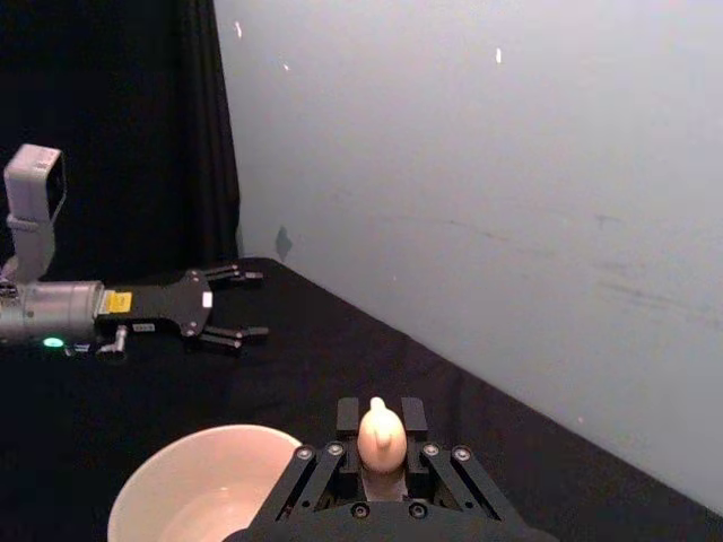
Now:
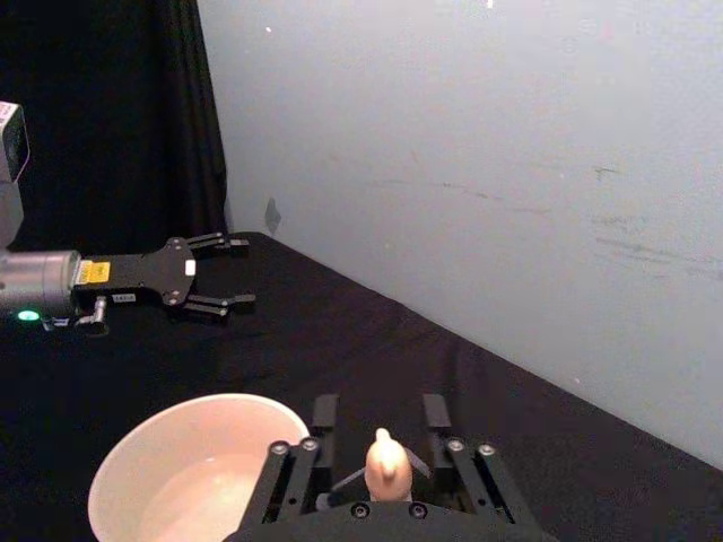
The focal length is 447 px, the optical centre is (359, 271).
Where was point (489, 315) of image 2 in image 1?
[494, 350]
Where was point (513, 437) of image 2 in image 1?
[516, 473]
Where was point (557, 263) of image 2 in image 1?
[560, 303]
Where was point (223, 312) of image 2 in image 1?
[237, 344]
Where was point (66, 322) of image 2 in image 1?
[86, 348]
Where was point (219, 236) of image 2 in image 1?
[235, 268]
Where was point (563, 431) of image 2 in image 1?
[564, 469]
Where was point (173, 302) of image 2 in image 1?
[190, 333]
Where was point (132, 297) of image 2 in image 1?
[151, 327]
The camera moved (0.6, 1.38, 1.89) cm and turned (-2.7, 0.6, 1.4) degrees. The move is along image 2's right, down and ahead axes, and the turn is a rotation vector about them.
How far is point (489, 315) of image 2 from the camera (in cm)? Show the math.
Match in image 1: (494, 350)
Lens distortion: small
With the camera's turn undone = (494, 350) rotated by (2.7, -0.6, -1.4) degrees = (490, 325)
Disparity in y = 325 − 315 = 10 px
Pixels from centre = 325 − 271 = 54 px
Depth = (focal length × move down − pixels from centre × move ahead) ÷ disparity = (447 × 1.38 − 54 × 1.89) ÷ 10 = (616.86 − 102.06) ÷ 10 = 514.8 ÷ 10 = 51.5 cm
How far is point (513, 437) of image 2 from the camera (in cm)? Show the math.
Match in image 1: (516, 473)
Lens distortion: small
With the camera's turn undone = (516, 473) rotated by (2.7, -0.6, -1.4) degrees = (512, 444)
Disparity in y = 444 − 437 = 7 px, too small to triangulate
Estimated depth ≈ 38.9 cm
